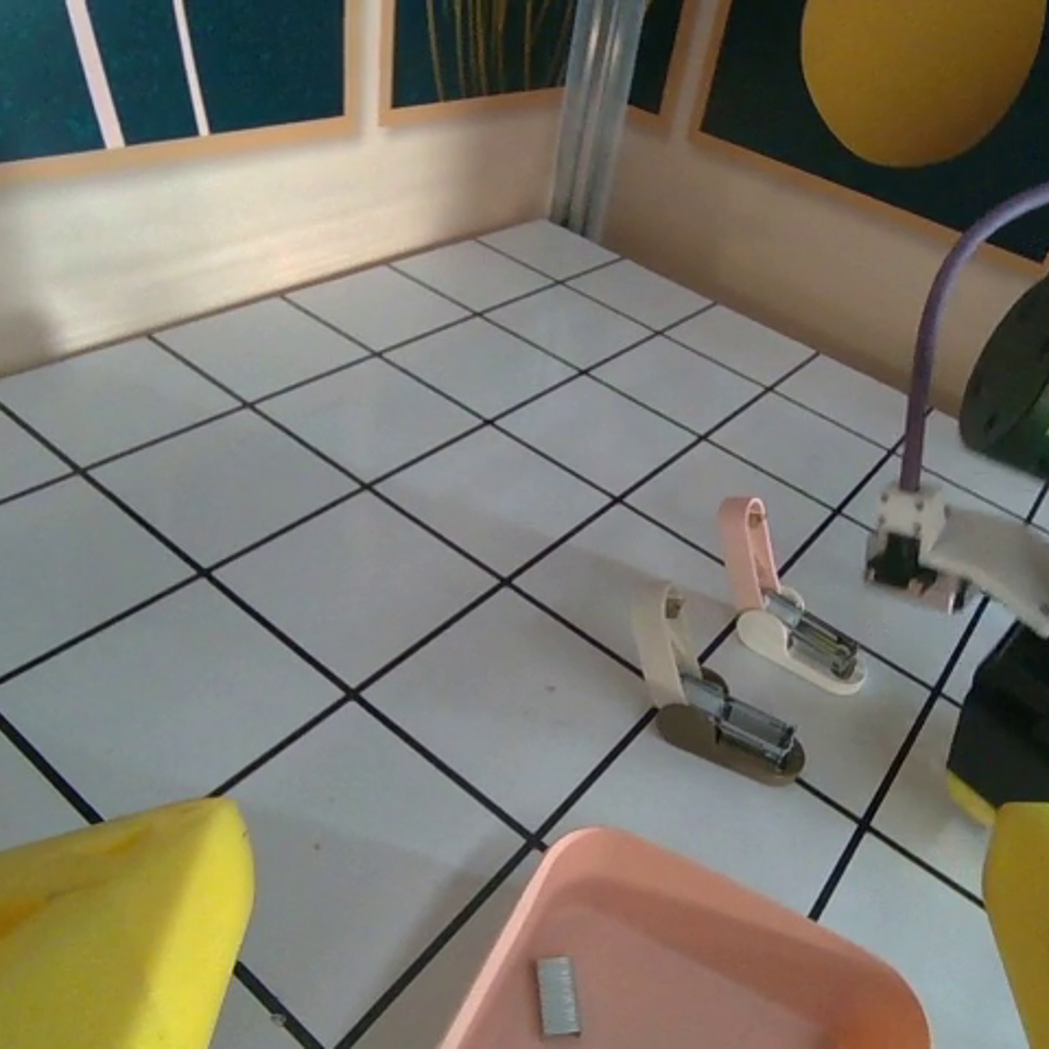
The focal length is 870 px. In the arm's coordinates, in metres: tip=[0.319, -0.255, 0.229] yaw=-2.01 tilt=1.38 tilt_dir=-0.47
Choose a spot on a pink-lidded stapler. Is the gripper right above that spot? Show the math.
Pink-lidded stapler: at (796, 634)
Spot straight below the gripper: below the picture
Offset right in the picture ≈ 0.126 m
Offset up in the picture ≈ 0.250 m
Picture right, in the arm's axes = (cos(yaw), sin(yaw)) = (cos(-2.01), sin(-2.01)) = (-0.425, -0.905)
Picture up, in the arm's axes = (-sin(yaw), cos(yaw)) = (0.905, -0.425)
Move = offset right × picture right + offset up × picture up = 0.126 × (-0.425, -0.905) + 0.250 × (0.905, -0.425) = (0.173, -0.220) m
New position = tip + move = (0.319, -0.255) + (0.173, -0.220) = (0.492, -0.475) m
Length of the move = √(0.173² + (-0.220)²) = 0.280 m
Lined up (within 0.02 m)? 0.280 ≥ 0.02, so no
